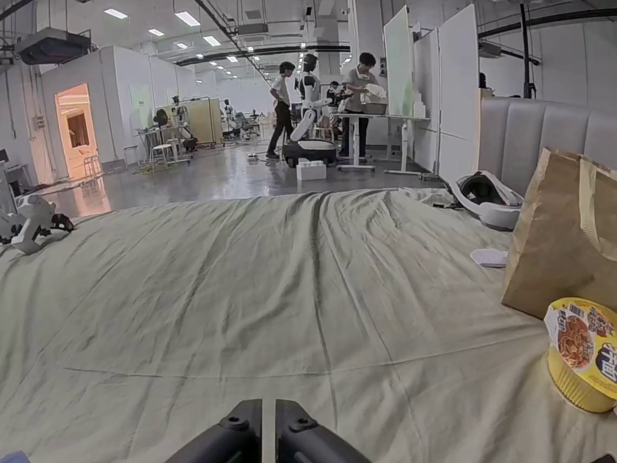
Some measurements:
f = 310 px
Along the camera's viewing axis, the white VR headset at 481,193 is 75.4 centimeters out.
